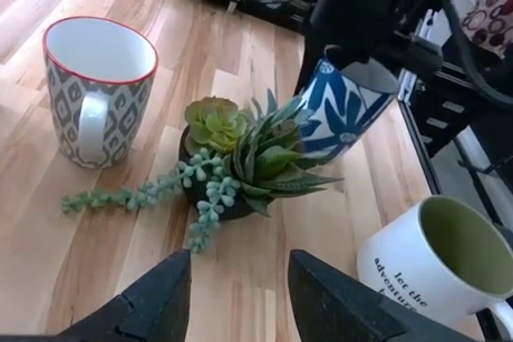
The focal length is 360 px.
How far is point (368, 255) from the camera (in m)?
0.34
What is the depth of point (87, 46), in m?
0.30
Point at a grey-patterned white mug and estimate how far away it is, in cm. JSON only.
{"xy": [102, 57], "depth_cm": 30.8}
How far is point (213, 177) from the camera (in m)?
0.29
